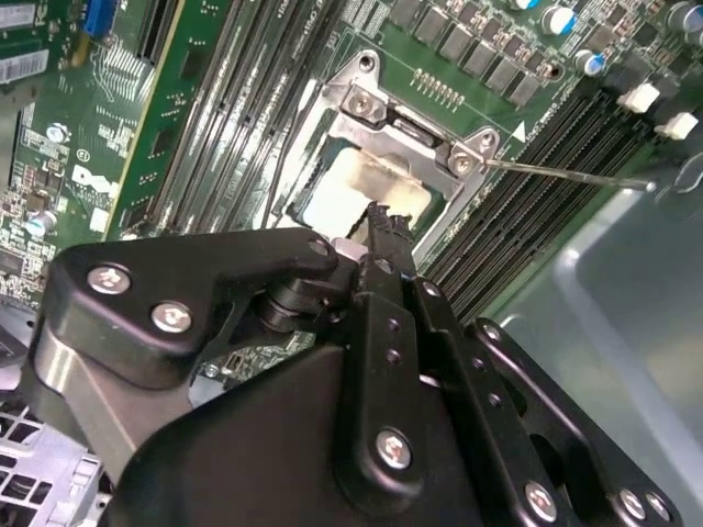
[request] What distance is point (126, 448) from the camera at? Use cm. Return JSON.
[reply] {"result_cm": 6.0}
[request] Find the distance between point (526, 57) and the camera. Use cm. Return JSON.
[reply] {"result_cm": 15.4}
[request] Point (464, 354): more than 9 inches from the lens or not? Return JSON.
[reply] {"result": false}
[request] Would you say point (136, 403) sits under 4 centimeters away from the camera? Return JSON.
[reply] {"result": false}
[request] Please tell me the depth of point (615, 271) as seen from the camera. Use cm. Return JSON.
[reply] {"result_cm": 17.3}
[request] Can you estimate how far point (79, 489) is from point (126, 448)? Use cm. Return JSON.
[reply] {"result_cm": 22.8}
